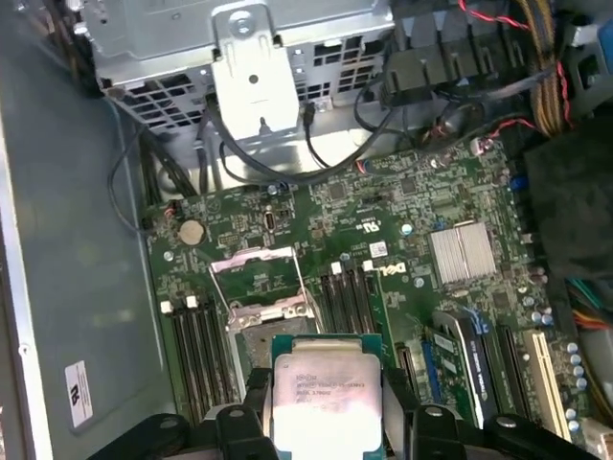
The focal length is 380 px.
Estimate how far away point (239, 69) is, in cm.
23.7
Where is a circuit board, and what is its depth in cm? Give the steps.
Pixel: (369, 237)
Endpoints: (168, 357), (542, 287)
Apparent span = √((542 - 168)² + (357 - 287)²) = 380 px
Real span ≈ 30.6 cm
Distance from the camera = focal length × real span / apparent span = 380 × 30.6 / 380 = 30.6 cm
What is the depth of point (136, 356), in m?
0.264
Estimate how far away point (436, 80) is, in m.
0.241
